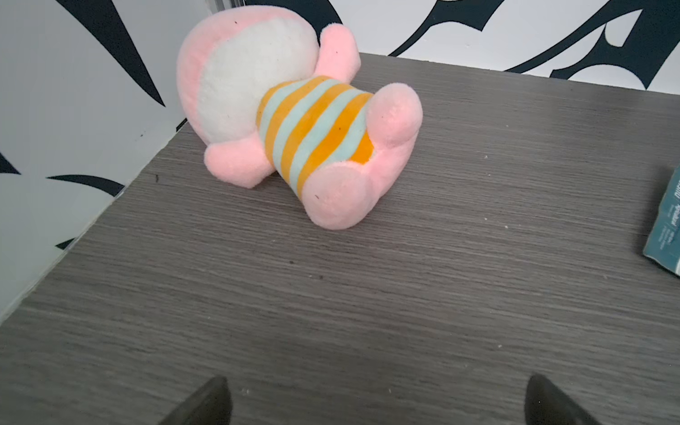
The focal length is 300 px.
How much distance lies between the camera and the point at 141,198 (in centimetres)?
24.0

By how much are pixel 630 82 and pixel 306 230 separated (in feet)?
1.444

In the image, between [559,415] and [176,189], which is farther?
[176,189]

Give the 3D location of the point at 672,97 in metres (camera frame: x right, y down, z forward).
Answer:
(0.388, -0.126, 0.319)

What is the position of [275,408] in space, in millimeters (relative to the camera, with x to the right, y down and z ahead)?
(-29, 84, 139)

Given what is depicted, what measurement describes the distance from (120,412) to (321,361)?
9.0 cm

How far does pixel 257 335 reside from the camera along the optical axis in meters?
0.162

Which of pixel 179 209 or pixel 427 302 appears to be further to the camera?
pixel 179 209

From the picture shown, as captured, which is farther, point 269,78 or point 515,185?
point 515,185

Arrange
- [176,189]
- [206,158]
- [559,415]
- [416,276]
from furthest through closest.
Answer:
[176,189] → [206,158] → [416,276] → [559,415]

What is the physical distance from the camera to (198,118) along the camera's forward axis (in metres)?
0.221

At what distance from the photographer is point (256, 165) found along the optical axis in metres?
0.216

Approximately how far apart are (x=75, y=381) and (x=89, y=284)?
0.053m

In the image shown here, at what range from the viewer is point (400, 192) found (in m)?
0.224

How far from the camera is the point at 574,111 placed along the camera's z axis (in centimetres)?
30.0

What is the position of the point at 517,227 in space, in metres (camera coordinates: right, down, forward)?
(0.125, 0.010, 0.201)

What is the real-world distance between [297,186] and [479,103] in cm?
23.3

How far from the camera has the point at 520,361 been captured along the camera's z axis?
14.5cm

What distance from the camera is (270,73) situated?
20.6 cm

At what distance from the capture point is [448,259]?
0.610 ft

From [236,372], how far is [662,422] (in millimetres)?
203

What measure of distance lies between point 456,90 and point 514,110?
0.215ft

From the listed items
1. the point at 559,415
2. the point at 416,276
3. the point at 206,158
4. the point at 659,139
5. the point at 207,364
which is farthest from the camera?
the point at 659,139
